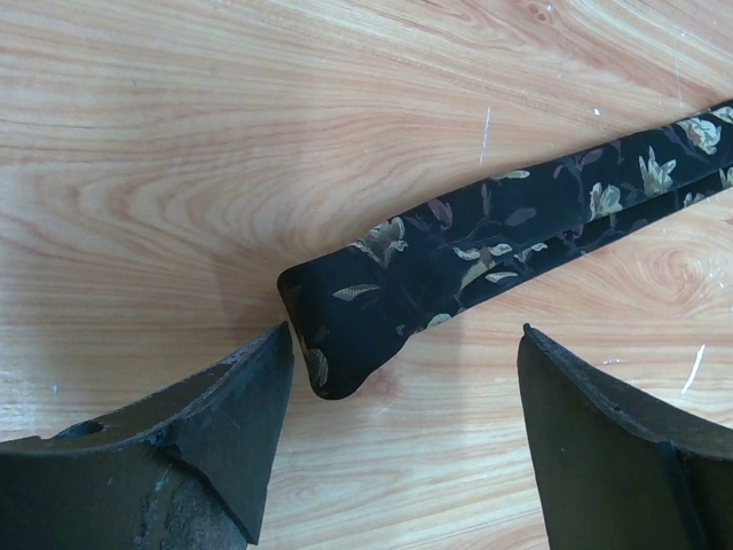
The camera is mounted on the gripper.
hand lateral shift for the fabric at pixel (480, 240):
right by 27 millimetres
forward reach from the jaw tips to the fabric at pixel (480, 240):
44 millimetres
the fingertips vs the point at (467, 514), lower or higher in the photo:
higher
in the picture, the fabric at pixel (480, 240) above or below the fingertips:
above
